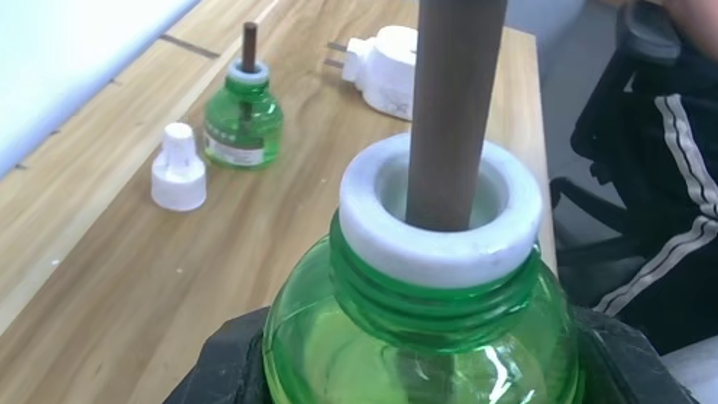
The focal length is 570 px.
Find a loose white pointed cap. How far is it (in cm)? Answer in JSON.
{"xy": [178, 170], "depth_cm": 25.9}
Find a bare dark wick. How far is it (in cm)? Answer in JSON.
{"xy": [249, 45], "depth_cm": 27.2}
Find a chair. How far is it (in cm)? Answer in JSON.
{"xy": [649, 35], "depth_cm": 82.3}
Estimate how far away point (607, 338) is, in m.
0.076
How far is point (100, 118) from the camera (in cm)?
30.3
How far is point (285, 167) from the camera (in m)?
0.304
